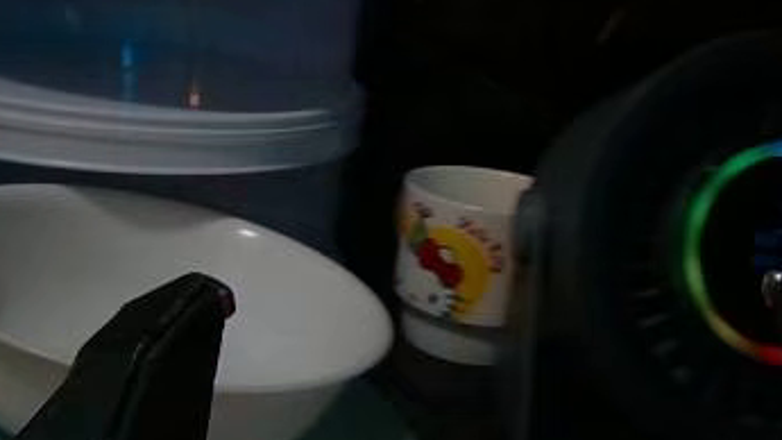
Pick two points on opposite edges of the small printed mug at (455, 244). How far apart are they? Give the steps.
Real size ≈ 10.2 cm
Endpoints: (435, 356), (470, 166)
Apparent size = √((470 − 435)² + (356 − 166)²) = 193 px
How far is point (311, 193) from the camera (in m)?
0.434
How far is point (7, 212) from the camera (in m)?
0.333
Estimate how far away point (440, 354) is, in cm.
46.1
